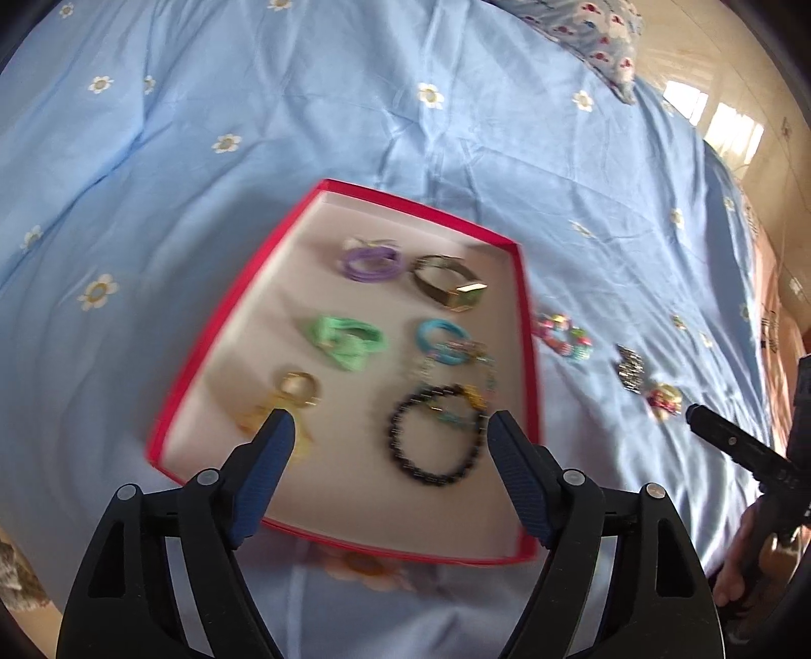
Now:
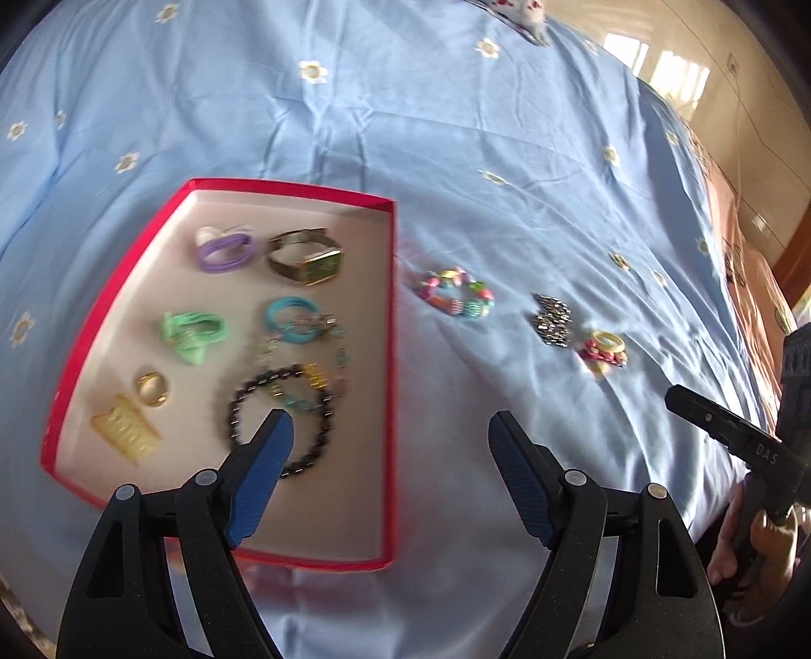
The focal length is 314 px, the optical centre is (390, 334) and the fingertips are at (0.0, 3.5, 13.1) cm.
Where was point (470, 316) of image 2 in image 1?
[576, 359]
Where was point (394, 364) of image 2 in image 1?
[536, 394]
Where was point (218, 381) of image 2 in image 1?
[373, 391]
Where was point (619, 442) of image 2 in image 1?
[673, 477]
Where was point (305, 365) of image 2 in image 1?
[465, 386]
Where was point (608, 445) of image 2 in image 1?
[665, 478]
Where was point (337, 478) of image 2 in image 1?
[484, 487]
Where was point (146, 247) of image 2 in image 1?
[280, 240]
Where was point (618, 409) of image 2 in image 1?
[673, 450]
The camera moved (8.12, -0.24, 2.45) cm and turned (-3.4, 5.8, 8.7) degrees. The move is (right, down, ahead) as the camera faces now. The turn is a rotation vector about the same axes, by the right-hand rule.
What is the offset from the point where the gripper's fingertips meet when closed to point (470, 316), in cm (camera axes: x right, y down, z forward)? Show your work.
Match in image 1: (576, 359)
Lens distortion: too large to triangulate
Depth ≈ 24.5 cm
Right of the camera ≈ 6.4 cm
Down from the camera ≈ -1.4 cm
Offset = (right, down, depth) - fingertips = (6.4, -1.4, 24.5) - (0.0, 3.5, 13.1) = (6.4, -4.9, 11.4) cm
Would closing now pinch that exact spot? no
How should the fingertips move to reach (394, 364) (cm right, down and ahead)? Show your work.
Match in image 1: (536, 394)
Lens distortion: too large to triangulate
Depth ≈ 17.5 cm
Right of the camera = (x - centre x) · depth / focal length = (394 - 390) · 17.5 / 314 = 0.2 cm
Down from the camera = (y - centre y) · depth / focal length = (364 - 334) · 17.5 / 314 = 1.7 cm
Offset = (right, down, depth) - fingertips = (0.2, 1.7, 17.5) - (0.0, 3.5, 13.1) = (0.2, -1.8, 4.4) cm
Would closing now pinch that exact spot? no
